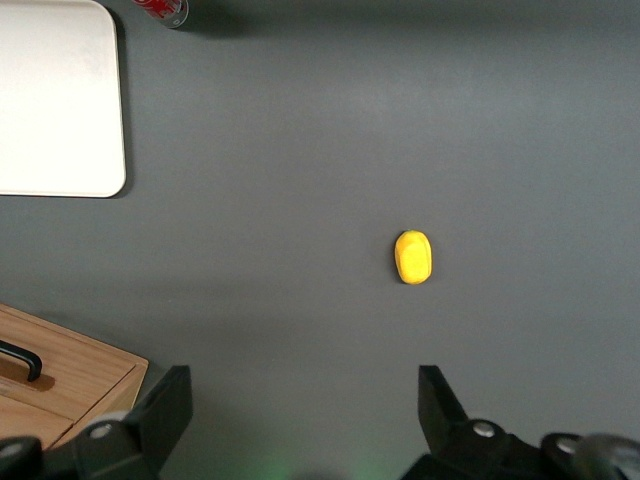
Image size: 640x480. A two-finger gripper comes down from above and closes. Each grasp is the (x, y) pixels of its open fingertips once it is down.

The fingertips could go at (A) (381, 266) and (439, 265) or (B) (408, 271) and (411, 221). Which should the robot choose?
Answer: A

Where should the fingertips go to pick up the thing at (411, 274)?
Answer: [[387, 256], [432, 254]]

